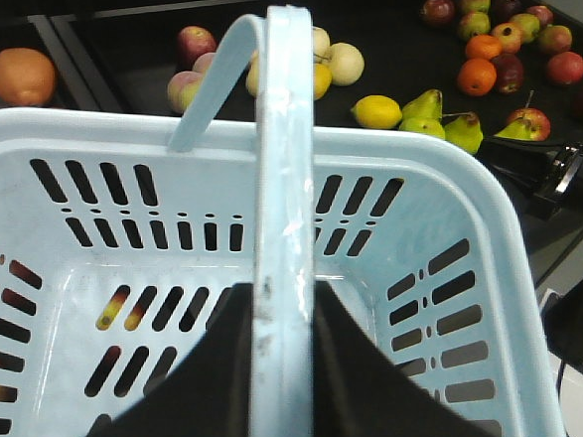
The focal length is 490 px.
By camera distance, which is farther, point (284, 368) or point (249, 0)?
point (249, 0)

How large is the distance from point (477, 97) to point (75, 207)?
3.116ft

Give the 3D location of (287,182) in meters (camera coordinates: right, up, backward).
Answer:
(-0.001, 0.008, -0.113)

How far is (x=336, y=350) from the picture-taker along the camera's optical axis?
89 millimetres

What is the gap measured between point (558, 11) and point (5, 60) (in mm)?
1271

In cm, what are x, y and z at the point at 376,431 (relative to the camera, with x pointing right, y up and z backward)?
(1.1, -2.7, -6.5)

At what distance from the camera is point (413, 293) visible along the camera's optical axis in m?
0.30

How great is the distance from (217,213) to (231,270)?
7.8 centimetres

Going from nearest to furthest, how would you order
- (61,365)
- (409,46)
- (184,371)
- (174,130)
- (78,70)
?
(184,371) < (174,130) < (61,365) < (78,70) < (409,46)

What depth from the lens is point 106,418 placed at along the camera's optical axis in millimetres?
316

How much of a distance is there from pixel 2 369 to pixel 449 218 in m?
0.26

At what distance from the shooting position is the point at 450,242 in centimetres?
25.7

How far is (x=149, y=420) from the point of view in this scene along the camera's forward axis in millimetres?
65

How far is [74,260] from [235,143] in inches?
6.31

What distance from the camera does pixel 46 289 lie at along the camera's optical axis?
316 mm

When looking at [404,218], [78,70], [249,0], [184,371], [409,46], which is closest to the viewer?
[184,371]

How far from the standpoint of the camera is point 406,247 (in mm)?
295

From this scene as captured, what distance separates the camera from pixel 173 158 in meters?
0.24

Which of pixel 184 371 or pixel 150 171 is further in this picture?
pixel 150 171

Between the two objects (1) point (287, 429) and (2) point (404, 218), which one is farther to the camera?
(2) point (404, 218)

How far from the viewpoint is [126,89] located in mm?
858

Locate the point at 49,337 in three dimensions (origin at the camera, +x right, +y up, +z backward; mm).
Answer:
(-155, -76, -316)

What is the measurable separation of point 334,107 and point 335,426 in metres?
0.89
